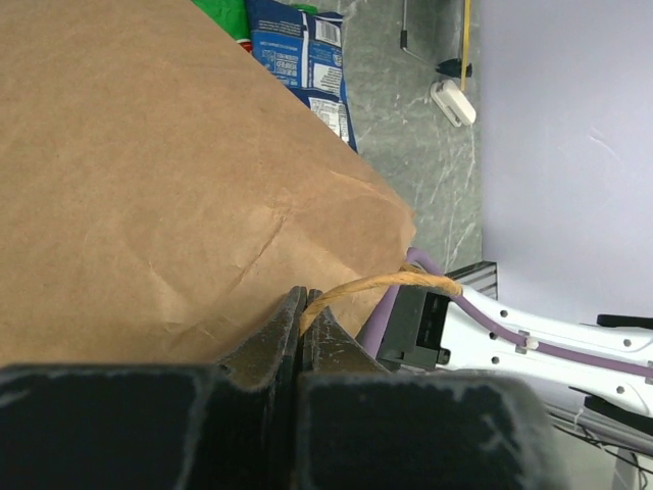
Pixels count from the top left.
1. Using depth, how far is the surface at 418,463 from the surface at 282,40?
about 49.9 centimetres
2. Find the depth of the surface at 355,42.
about 57.5 centimetres
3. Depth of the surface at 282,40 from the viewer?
about 45.5 centimetres
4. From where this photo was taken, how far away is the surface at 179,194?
about 18.0 centimetres
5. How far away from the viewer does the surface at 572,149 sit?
about 75.2 centimetres
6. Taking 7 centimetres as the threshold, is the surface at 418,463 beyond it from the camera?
no
